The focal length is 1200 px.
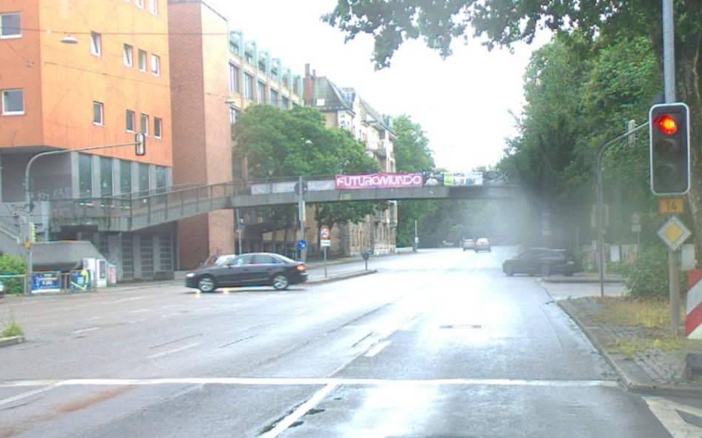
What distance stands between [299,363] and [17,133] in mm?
54495

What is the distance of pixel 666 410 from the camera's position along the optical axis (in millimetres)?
11202

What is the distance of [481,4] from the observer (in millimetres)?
28758

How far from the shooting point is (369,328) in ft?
76.1

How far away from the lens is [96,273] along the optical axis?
64.9 meters

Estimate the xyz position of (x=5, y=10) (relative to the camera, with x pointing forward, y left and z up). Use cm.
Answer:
(6773, 1861, 1080)

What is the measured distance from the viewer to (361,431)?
9926mm

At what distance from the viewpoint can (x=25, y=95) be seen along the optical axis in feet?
221

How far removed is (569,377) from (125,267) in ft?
211

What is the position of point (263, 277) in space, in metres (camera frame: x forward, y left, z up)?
(46.71, 3.32, -2.16)

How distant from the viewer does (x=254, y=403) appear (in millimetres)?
12193

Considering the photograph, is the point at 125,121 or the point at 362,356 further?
the point at 125,121

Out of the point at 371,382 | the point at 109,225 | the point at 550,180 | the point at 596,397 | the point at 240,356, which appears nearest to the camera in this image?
the point at 596,397

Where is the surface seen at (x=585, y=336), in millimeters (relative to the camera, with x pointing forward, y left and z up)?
(20146, -3986, -1906)

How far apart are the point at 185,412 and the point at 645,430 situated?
4323mm

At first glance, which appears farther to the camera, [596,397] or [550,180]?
[550,180]

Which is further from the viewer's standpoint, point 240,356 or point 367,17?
point 367,17

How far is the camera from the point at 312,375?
14552 mm

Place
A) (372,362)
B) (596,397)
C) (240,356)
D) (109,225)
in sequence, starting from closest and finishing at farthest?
1. (596,397)
2. (372,362)
3. (240,356)
4. (109,225)

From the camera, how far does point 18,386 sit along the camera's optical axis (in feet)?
46.9

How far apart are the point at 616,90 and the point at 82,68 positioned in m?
30.7

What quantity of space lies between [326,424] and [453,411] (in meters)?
1.41

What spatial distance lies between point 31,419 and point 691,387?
6.63 meters
